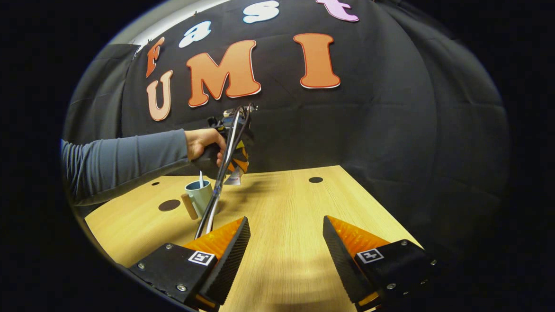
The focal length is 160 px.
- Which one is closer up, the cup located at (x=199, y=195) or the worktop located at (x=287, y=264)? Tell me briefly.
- I'd say the worktop.
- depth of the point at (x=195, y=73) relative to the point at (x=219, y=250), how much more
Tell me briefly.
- Just about 45.9 cm.
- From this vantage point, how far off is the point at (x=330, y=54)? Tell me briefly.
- About 44.2 cm from the camera.
